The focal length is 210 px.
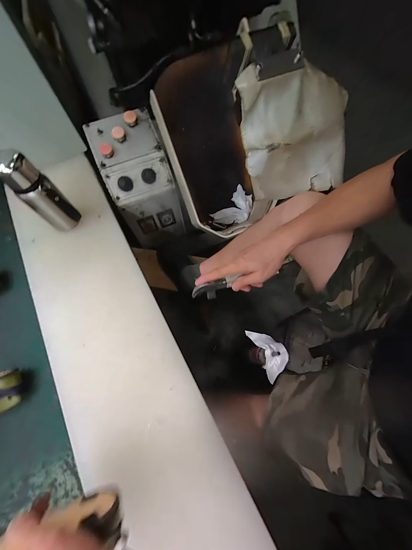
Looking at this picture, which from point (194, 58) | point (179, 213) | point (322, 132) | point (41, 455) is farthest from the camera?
point (179, 213)

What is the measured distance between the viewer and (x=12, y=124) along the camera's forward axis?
21.71 inches

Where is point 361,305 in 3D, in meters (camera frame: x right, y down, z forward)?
(0.310, 0.061, 0.430)

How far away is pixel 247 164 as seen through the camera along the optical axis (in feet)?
1.380

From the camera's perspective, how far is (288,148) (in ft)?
1.265

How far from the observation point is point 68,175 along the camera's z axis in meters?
0.658

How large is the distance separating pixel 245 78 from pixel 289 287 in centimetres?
96.7

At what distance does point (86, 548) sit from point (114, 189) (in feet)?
2.259

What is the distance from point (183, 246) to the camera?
85.0 centimetres

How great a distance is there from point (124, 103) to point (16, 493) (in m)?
1.069

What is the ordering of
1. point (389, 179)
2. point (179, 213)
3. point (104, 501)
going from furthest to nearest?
point (179, 213)
point (389, 179)
point (104, 501)

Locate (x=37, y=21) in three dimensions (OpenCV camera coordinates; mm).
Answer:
(-777, -1169, 992)

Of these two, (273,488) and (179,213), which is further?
(179,213)

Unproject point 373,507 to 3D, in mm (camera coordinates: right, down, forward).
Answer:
(302, 418, 387)

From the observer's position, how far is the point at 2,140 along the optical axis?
22.24 inches

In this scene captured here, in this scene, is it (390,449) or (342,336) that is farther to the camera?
(342,336)

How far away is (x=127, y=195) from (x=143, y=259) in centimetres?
25.0

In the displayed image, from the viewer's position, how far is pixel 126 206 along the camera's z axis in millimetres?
655

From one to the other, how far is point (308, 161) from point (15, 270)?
2.502 feet

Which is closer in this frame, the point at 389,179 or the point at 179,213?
the point at 389,179

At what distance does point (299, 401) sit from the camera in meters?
0.463

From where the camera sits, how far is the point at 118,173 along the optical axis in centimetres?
61.5

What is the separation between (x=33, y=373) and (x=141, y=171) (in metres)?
0.574
